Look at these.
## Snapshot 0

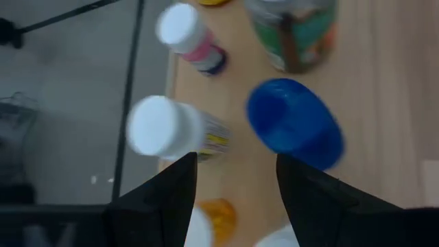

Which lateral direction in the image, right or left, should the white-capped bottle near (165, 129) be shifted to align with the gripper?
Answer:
Right
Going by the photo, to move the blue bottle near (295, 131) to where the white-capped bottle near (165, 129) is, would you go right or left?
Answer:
Left
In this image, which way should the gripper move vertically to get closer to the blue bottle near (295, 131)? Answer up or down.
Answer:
Up
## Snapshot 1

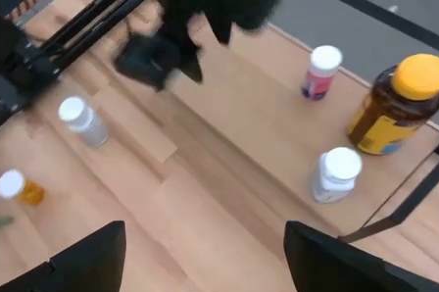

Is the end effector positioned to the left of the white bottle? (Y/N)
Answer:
Y
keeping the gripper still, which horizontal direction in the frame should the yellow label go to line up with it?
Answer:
Left
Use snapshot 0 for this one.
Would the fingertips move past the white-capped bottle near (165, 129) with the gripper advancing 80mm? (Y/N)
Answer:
Y
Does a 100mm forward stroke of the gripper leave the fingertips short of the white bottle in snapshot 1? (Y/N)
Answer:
Y
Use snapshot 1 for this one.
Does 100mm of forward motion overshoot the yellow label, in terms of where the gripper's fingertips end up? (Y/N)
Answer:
N
